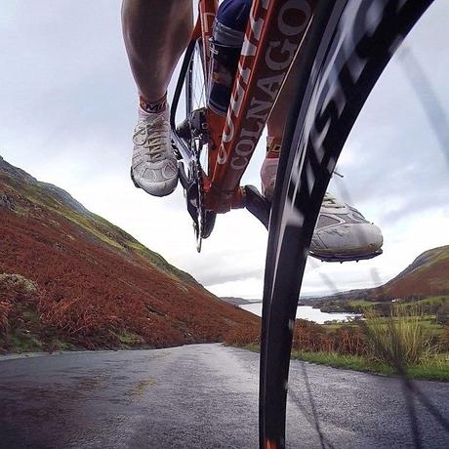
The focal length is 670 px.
The distance between the lens and the spot at column 265, row 101 is 4 feet.
Looking at the white cycling shoe near column 331, row 224 and the spot at column 326, row 105, the one further back is the white cycling shoe near column 331, row 224.
The distance from the camera to the spot at column 256, row 105 comes out to 4 feet.
